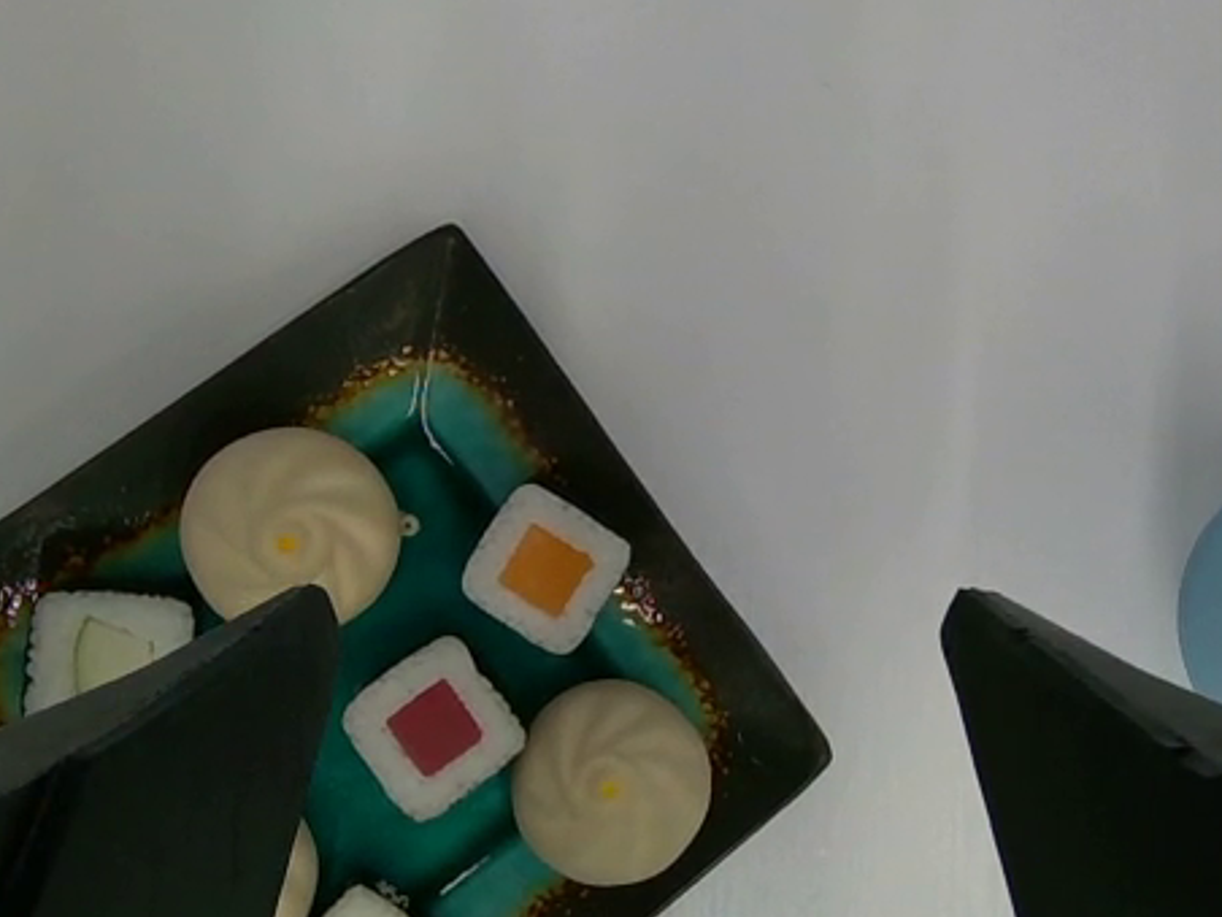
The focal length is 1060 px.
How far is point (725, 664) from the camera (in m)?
0.330
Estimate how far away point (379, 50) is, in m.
0.335
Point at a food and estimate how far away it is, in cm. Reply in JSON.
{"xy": [612, 777], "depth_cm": 29.5}
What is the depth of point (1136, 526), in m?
0.385
